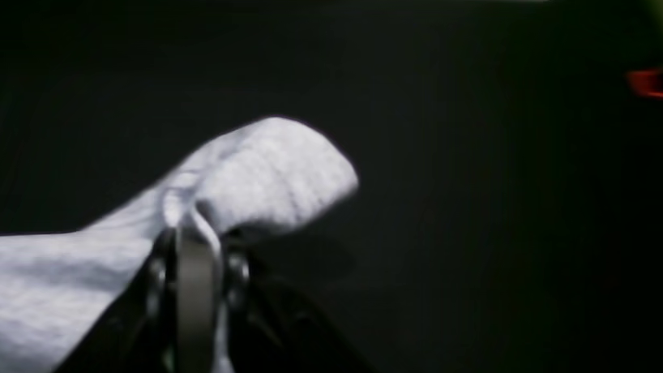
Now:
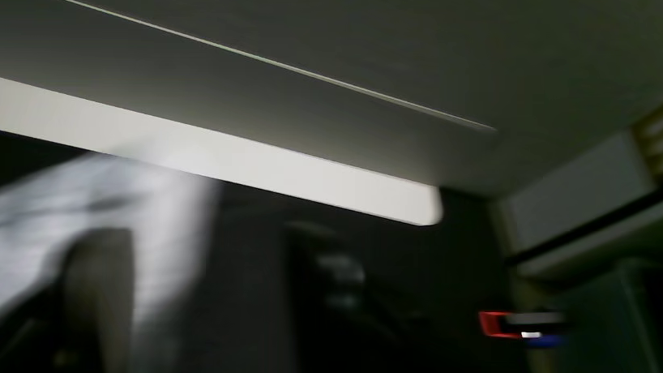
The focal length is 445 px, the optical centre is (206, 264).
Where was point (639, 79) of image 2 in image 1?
out of view
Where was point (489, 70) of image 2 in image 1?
out of view
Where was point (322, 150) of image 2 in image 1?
out of view
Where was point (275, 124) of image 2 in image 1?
out of view
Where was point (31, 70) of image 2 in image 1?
out of view
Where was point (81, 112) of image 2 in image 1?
out of view
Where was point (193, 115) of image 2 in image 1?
out of view
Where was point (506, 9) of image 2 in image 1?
out of view
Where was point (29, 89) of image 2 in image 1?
out of view
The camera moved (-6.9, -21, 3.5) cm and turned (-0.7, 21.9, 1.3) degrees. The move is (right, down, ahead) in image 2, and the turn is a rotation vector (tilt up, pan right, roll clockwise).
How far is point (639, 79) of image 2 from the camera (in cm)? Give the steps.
Match in image 1: out of view, so can't triangulate
Depth ~ 40.3 cm
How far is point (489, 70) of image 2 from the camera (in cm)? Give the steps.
Match in image 1: out of view, so can't triangulate
Depth ~ 40.5 cm
